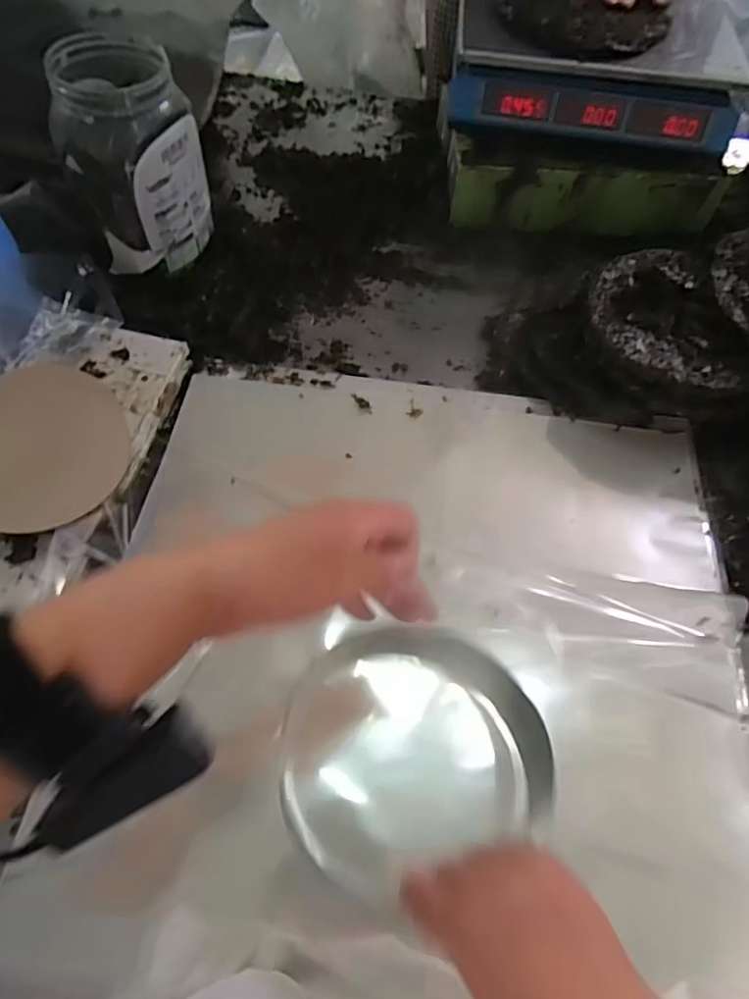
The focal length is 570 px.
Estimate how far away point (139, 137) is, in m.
0.542
